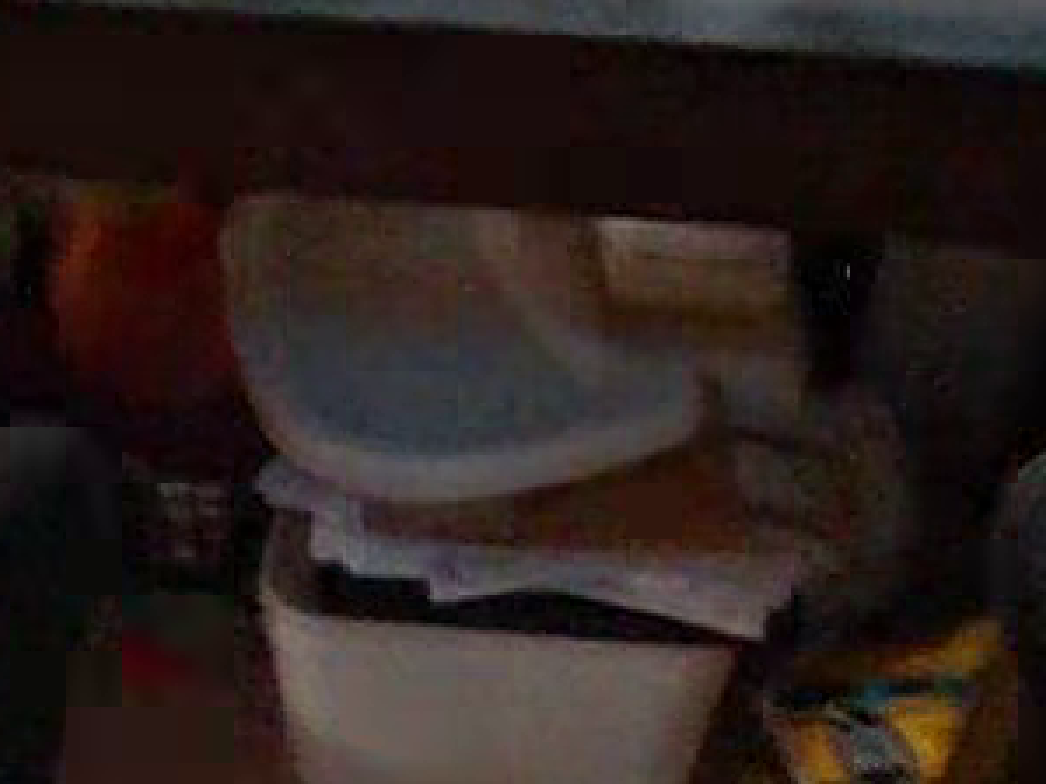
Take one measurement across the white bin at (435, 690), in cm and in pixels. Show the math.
Real size ≈ 29.0 cm
Edges: (267, 641), (690, 766)
Size in the image = sqrt((690 - 267)^2 + (766 - 641)^2) = 441 px
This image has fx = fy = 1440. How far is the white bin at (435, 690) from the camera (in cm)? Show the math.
Depth = focal length * real size / size in the image = 1440 * 29.0 / 441 = 94.7 cm
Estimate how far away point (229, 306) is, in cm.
99.2
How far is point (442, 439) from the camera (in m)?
0.89
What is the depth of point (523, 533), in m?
0.87
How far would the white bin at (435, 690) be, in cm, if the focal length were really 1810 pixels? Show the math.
Depth = focal length * real size / size in the image = 1810 * 29.0 / 441 = 119.0 cm
